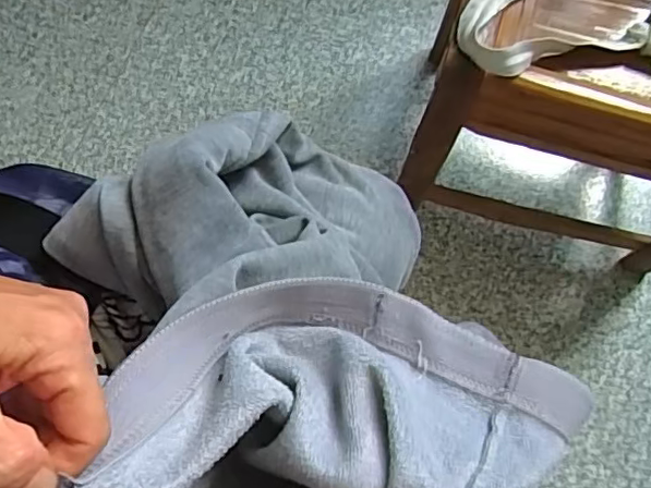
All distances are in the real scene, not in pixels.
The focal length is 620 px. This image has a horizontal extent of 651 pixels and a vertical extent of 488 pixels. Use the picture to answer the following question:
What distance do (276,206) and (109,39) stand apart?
639 mm

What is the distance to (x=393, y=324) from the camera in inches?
13.02

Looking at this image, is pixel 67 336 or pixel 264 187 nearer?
pixel 67 336

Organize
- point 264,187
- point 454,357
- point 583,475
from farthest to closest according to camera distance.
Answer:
point 583,475 → point 264,187 → point 454,357

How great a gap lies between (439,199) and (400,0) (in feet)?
1.177

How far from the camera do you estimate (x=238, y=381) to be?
26.6cm

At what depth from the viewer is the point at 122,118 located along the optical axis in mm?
854

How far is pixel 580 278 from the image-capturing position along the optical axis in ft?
2.829

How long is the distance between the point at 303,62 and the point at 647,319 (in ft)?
1.941

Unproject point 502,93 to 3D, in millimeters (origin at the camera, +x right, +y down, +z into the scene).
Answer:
(162, -140, 586)

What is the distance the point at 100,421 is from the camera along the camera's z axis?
215mm

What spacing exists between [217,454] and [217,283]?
8.6 cm

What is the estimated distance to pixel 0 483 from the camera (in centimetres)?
18.8

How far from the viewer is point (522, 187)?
0.902 m

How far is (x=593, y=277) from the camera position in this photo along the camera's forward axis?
0.863 metres

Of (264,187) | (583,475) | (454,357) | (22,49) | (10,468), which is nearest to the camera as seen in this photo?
(10,468)

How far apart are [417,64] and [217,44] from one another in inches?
11.85

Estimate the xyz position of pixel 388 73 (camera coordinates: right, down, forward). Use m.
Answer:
(0.093, -0.255, 0.930)

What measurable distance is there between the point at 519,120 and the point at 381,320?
0.367 meters

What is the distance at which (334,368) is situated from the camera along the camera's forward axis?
308mm

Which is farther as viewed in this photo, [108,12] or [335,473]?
[108,12]

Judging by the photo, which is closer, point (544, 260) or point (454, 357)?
point (454, 357)

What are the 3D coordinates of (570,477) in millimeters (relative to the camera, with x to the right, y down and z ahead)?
(299, 287, 786)
